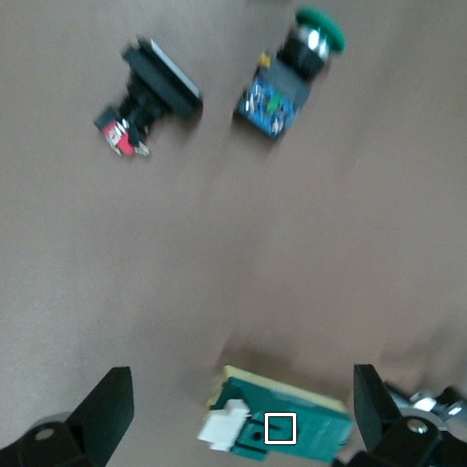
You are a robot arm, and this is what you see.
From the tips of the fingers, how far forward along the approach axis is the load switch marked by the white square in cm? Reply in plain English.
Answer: Ignoring sideways offset, the load switch marked by the white square is ahead of the fingertips along the gripper's axis by 10.8 centimetres.
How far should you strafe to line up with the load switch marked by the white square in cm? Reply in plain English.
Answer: The lateral shift required before the jaws line up with the load switch marked by the white square is 2.1 centimetres right.
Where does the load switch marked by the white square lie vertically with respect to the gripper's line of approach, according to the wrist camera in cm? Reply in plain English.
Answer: According to the wrist camera, the load switch marked by the white square sits relative to the claw's center line at 10.0 centimetres down.
